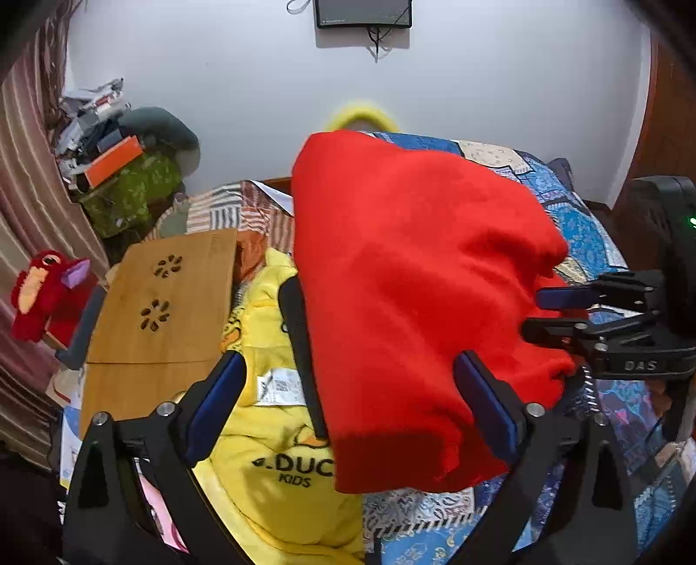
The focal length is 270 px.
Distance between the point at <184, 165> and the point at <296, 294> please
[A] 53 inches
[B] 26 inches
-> [A]
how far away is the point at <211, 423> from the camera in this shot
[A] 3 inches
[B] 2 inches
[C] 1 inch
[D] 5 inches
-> [A]
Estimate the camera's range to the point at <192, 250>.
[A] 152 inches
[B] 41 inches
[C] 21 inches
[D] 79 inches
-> [C]
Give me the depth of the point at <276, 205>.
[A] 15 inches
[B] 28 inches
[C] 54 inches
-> [B]
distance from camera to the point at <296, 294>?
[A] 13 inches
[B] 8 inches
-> [A]
